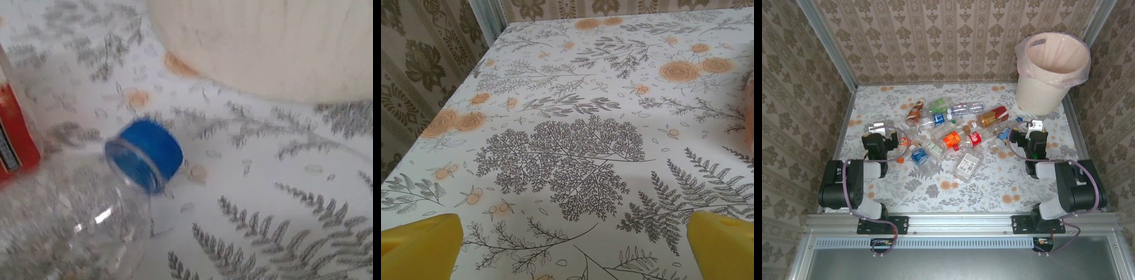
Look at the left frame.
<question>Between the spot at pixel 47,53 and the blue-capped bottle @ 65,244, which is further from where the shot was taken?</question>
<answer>The spot at pixel 47,53 is further.</answer>
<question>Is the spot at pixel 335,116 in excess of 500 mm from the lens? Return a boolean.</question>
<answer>False</answer>
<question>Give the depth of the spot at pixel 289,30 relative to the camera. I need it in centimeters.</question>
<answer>It's 21.8 cm away.</answer>
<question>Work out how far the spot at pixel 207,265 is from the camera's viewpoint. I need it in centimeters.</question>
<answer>Approximately 19.0 cm.</answer>
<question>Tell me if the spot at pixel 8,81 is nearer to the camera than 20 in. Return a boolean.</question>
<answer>True</answer>
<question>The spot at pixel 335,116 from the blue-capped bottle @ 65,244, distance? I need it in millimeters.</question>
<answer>Estimated: 160 mm.</answer>
